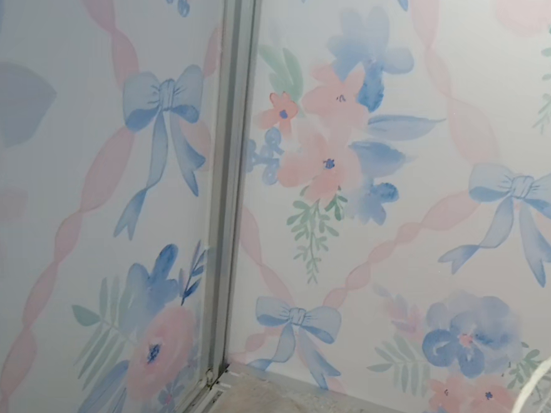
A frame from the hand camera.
Input: What's the distance from my viewpoint to the point at (471, 98)? Reply in plain English.
Output: About 52.9 cm.
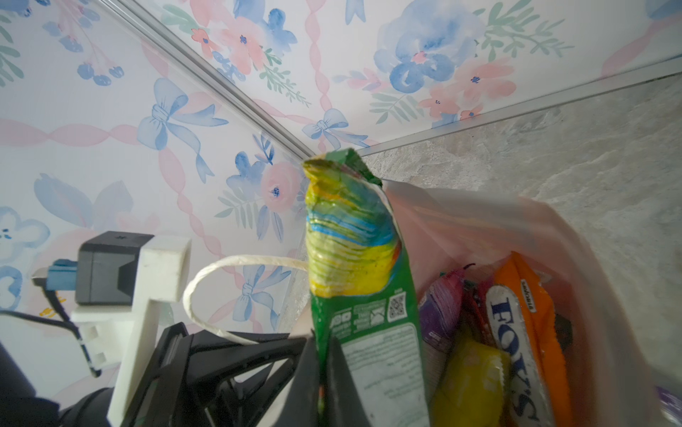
Input: What's the distance from my viewpoint to the point at (439, 289)? Reply in plain English.
Output: About 22.7 cm.
